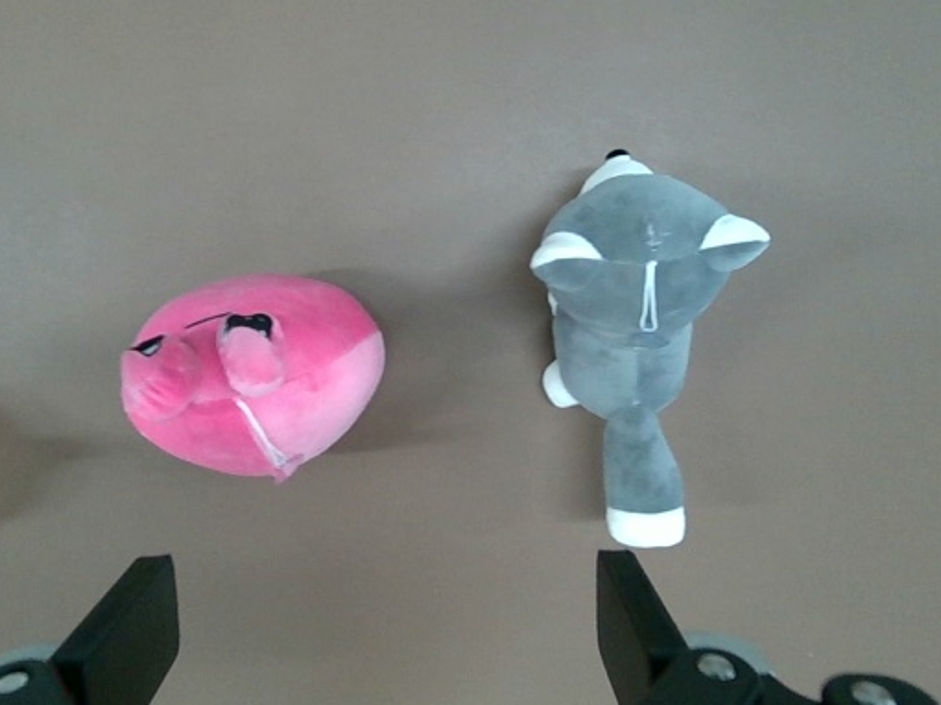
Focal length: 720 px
* **the pink toy at 251,371 lateral side:** left
